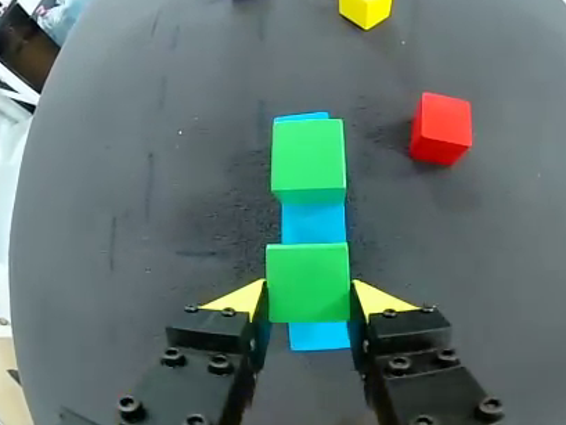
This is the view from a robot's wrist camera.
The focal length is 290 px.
Depth to the blue cubes seen at x=313, y=223, please.

Roughly 0.138 m.

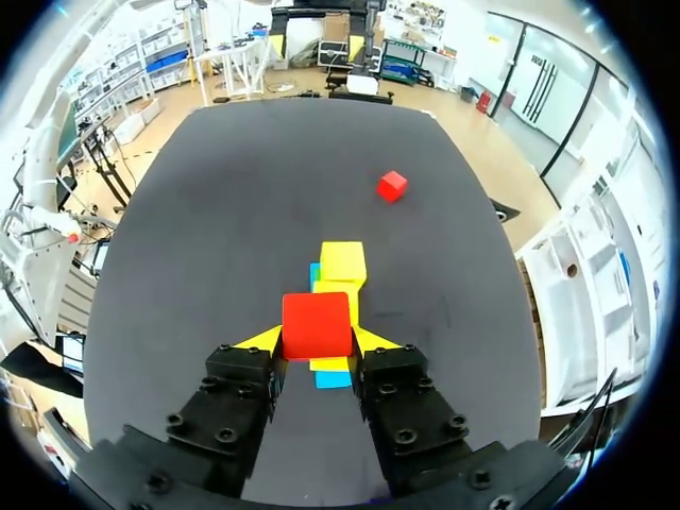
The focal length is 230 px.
Depth to the yellow cubes seen at x=342, y=262, please.

Roughly 0.156 m.

